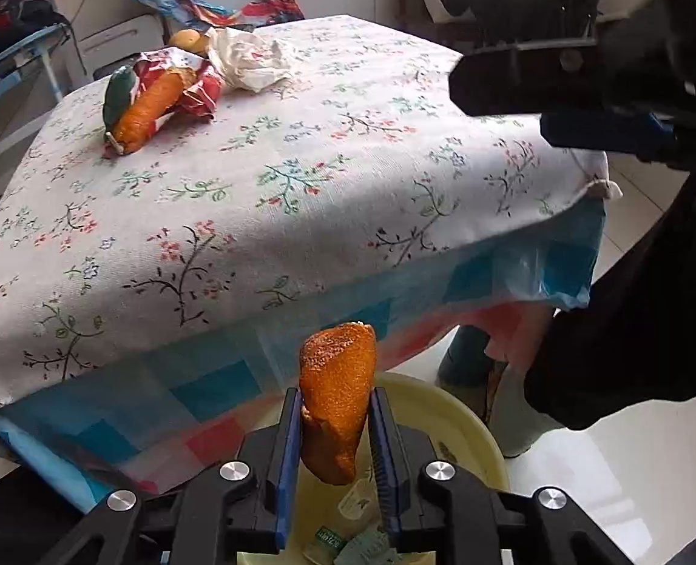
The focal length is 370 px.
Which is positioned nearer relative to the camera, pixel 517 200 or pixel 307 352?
pixel 307 352

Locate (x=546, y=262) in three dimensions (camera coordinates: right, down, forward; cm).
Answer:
(17.5, -1.9, 29.9)

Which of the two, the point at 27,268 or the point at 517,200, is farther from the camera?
the point at 517,200

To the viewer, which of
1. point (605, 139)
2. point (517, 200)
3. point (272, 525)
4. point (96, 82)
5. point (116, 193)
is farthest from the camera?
point (96, 82)

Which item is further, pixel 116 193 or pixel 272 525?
pixel 116 193

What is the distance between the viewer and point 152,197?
0.19m

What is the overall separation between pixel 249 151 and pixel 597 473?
63.2 centimetres

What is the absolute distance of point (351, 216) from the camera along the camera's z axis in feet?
0.60

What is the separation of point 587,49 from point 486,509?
0.10m

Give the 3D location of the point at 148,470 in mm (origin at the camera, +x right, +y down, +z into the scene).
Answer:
(-177, 167, 270)

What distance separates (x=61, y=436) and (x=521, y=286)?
37.3 cm

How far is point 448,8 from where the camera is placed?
1.00m

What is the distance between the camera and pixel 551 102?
7.0cm

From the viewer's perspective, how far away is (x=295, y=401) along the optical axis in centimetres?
10.9

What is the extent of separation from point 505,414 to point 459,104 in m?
0.45

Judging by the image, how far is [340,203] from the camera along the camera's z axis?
17.9 centimetres

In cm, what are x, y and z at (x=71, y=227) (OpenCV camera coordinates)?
(-16.4, -3.6, 17.8)

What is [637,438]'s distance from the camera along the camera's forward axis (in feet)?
1.52

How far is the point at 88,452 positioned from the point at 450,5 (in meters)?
1.43

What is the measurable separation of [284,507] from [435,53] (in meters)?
0.43

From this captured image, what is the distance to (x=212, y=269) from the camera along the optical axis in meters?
0.17

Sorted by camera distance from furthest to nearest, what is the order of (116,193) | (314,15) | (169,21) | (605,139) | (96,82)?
(314,15)
(169,21)
(96,82)
(116,193)
(605,139)

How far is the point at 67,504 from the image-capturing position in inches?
6.58
